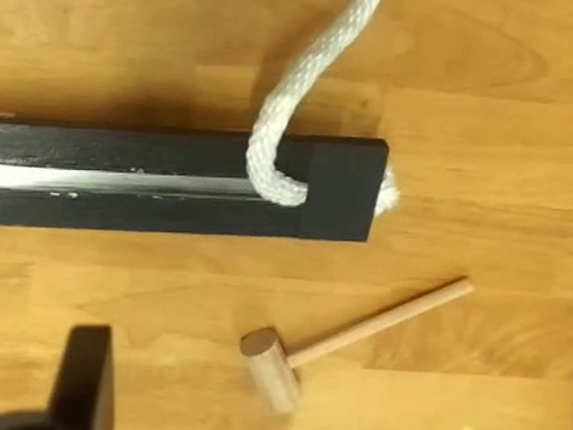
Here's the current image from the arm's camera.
The nearer to the camera, of pixel 349,163 and pixel 428,211, is pixel 349,163.
Looking through the camera, the black cap located at 345,189 is about 0.574 meters away.
From the black cap located at 345,189 to pixel 349,163 it is 0.018 meters.
The range from the camera to pixel 125,182 is 0.541 meters.
